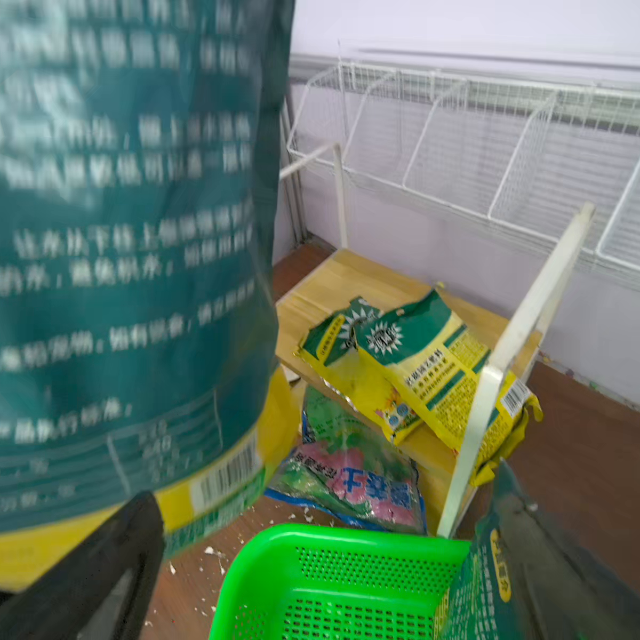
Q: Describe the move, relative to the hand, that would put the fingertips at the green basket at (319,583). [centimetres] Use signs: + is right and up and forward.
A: -1.2, -37.6, +18.6
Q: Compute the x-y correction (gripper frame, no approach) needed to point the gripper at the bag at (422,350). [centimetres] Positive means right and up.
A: +8.5, -8.8
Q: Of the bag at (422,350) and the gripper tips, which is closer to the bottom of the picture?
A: the gripper tips
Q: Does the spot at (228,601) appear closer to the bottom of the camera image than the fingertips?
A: yes
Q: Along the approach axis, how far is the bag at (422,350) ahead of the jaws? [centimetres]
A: 21.6
